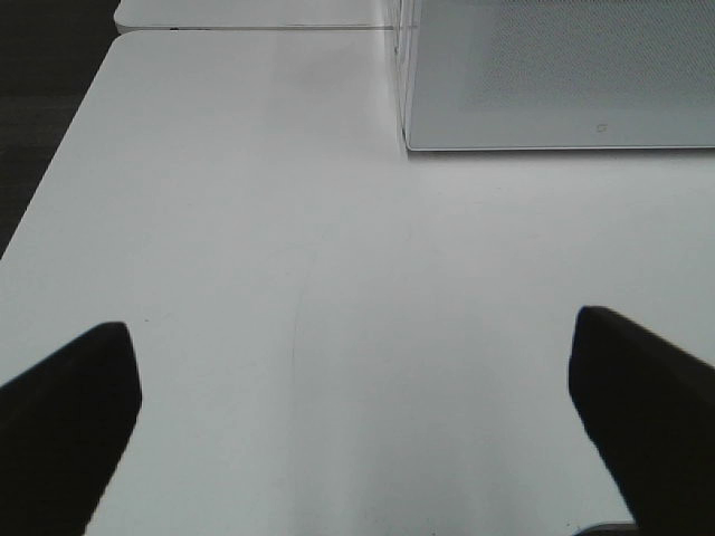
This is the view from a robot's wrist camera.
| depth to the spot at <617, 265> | 45 centimetres. |
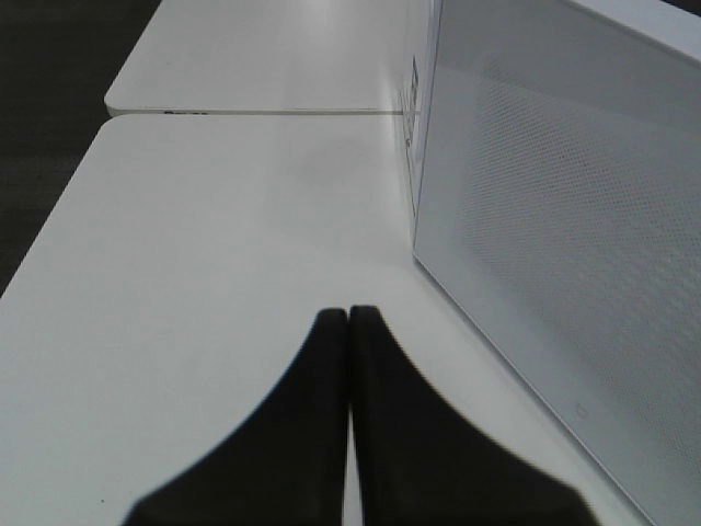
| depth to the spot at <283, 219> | 51 centimetres. |
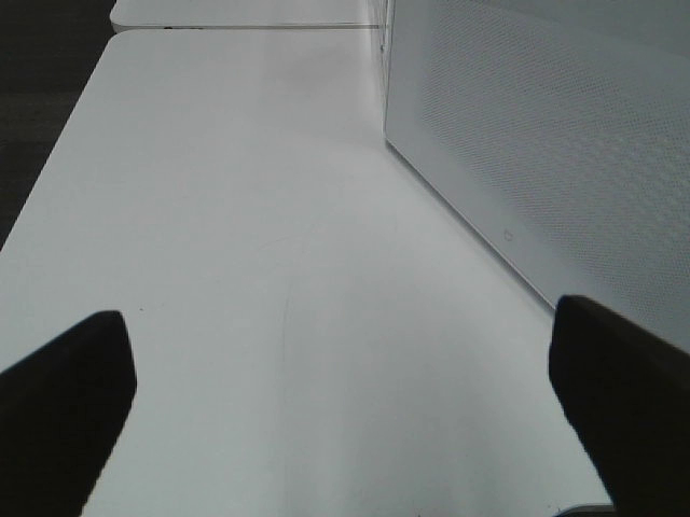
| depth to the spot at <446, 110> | 43 centimetres. |
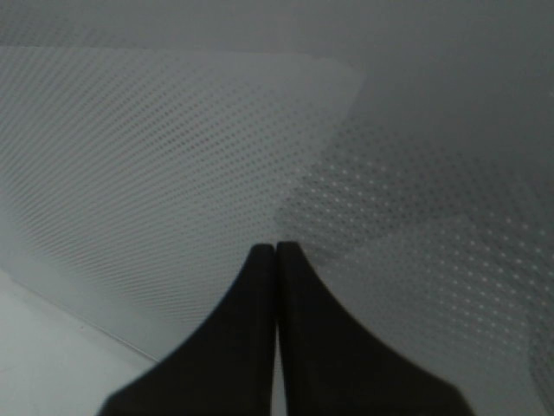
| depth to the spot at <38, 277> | 27 centimetres. |
